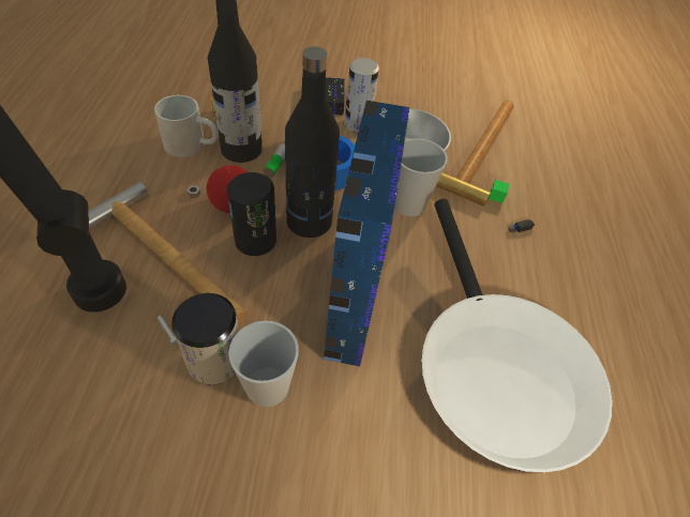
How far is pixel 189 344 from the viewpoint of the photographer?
57.4 centimetres

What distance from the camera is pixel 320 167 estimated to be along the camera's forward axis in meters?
0.706

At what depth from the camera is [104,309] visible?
0.707 meters

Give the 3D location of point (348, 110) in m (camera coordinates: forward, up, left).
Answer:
(0.961, 0.281, -0.007)

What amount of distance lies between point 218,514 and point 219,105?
60.2 centimetres

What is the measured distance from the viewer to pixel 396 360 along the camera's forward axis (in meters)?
0.701

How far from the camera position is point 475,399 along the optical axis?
671 mm

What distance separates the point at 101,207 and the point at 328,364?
0.438 m

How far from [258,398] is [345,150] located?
1.577ft

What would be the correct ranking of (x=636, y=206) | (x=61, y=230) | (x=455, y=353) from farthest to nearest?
(x=636, y=206) > (x=455, y=353) > (x=61, y=230)

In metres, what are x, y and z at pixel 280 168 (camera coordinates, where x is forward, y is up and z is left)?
(0.917, 0.163, 0.117)

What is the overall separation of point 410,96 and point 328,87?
0.182 m

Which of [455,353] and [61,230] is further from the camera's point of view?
[455,353]

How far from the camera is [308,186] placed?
2.401 ft

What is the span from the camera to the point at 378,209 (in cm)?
47.4

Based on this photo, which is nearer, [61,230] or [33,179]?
[33,179]

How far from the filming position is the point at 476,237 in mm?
851
